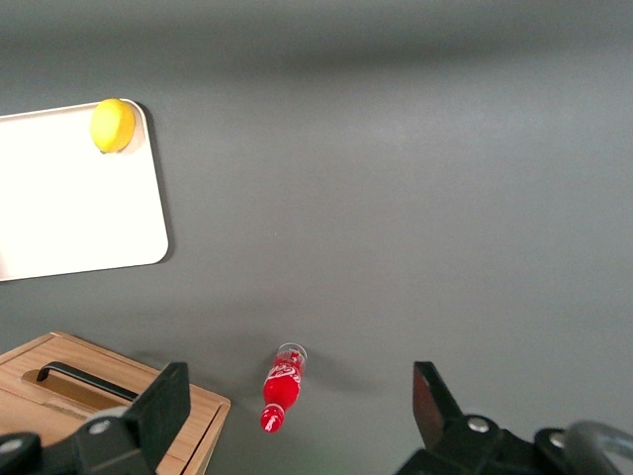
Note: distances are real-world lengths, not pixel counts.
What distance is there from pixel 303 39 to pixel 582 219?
0.522 meters

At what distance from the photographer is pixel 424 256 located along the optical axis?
0.619m

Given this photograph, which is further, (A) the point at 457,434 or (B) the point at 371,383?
(B) the point at 371,383

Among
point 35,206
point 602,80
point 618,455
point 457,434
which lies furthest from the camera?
point 35,206

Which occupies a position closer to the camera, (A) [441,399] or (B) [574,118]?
(A) [441,399]

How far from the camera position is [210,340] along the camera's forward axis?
2.143 ft

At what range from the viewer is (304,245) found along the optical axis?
623mm

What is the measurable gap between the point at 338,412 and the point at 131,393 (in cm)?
33.7

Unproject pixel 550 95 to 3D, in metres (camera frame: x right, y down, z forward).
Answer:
(0.352, -0.219, 0.579)

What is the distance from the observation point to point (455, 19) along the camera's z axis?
569mm

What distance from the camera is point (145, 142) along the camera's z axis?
1.996 feet

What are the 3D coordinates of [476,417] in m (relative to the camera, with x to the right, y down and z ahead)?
(0.040, 0.046, 0.096)

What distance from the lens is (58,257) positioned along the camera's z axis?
2.100 feet

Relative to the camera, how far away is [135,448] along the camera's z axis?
0.272 feet

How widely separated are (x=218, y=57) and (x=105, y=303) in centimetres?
44.8

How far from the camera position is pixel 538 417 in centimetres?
65.2

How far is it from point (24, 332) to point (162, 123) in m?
0.444

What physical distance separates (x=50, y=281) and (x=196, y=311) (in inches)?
10.05

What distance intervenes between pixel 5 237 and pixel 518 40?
88.6cm

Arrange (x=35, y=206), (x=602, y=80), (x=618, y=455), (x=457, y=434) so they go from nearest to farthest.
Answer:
(x=457, y=434)
(x=618, y=455)
(x=602, y=80)
(x=35, y=206)

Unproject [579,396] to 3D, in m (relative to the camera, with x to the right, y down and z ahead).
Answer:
(0.441, 0.271, 0.645)

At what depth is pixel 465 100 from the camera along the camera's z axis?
584 mm
